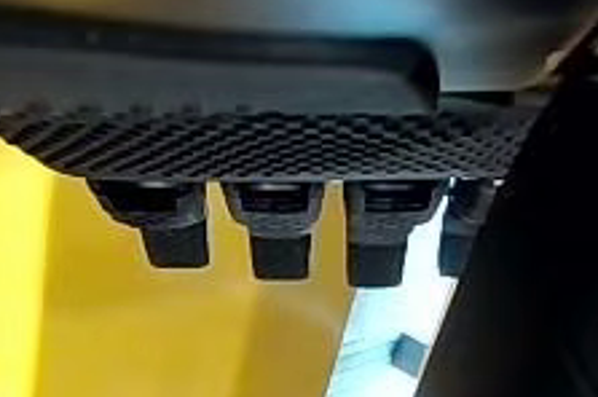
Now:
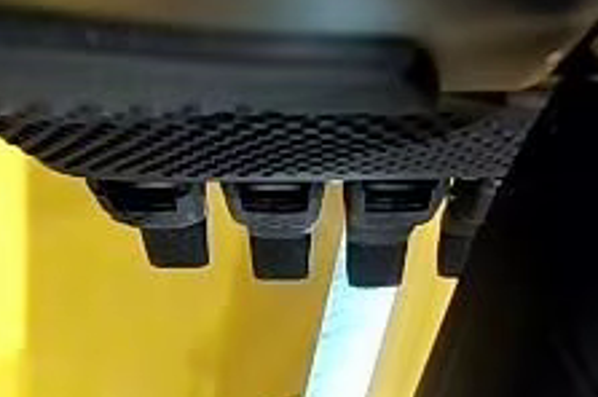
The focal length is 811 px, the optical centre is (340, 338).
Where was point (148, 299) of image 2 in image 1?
[151, 381]
